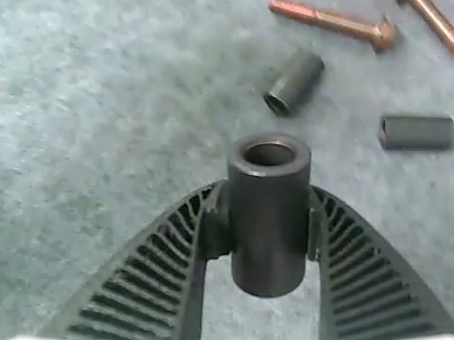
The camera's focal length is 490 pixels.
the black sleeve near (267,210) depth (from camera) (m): 0.11
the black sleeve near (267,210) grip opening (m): 0.02
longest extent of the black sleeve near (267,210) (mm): 42
